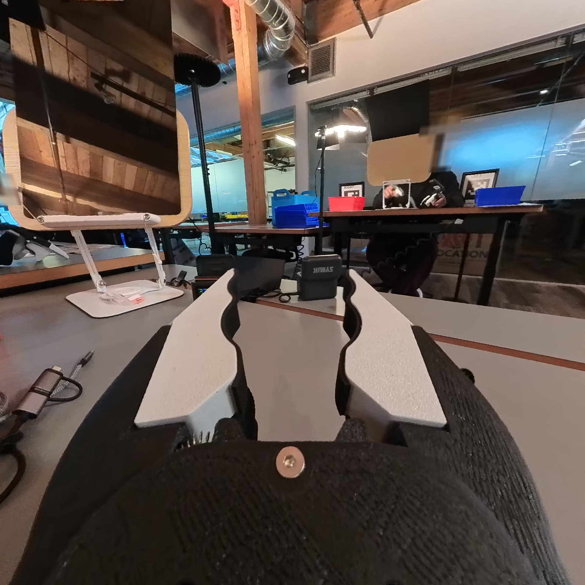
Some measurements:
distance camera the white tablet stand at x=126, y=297 about 48.8 centimetres
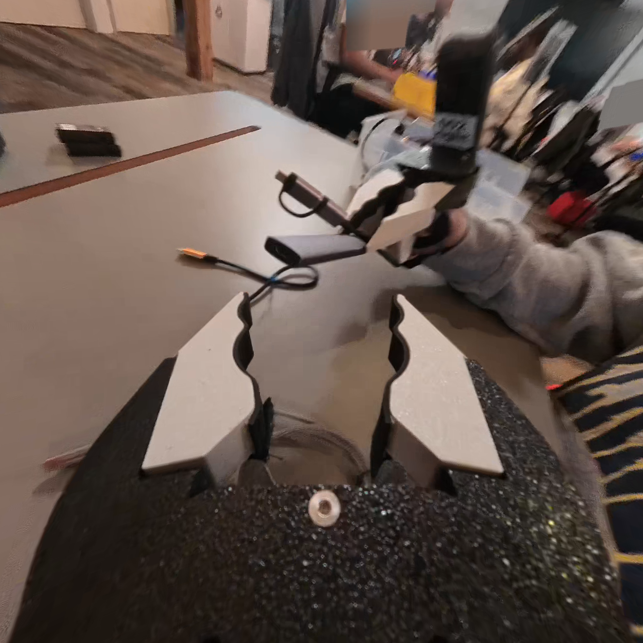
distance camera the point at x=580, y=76 about 375.6 centimetres
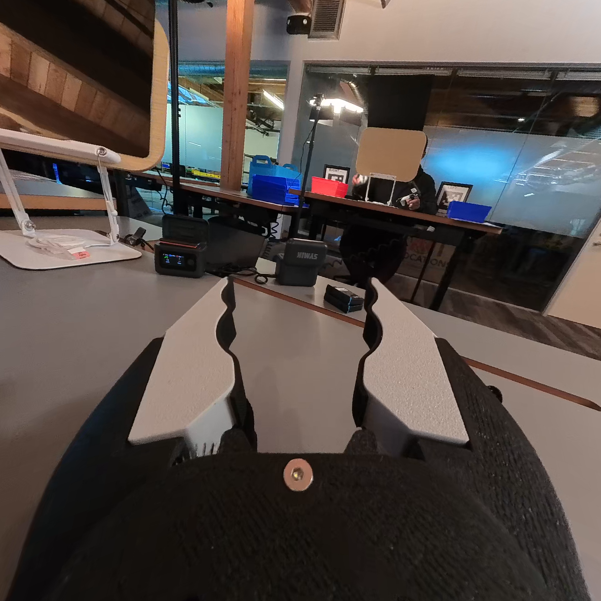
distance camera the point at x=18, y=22 about 35.1 centimetres
